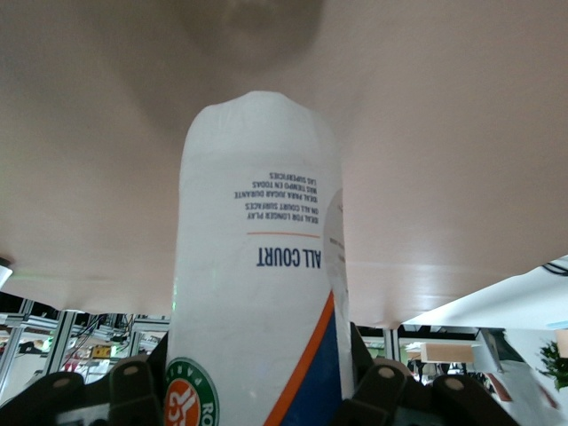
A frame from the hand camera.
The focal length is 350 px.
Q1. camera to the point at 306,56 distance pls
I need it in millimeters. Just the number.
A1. 200

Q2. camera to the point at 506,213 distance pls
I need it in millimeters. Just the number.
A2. 372

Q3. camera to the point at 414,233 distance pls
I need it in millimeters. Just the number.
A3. 435

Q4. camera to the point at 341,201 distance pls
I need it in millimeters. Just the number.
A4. 144

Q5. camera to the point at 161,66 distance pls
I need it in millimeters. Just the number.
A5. 210

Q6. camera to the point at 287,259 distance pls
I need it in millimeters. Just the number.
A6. 117

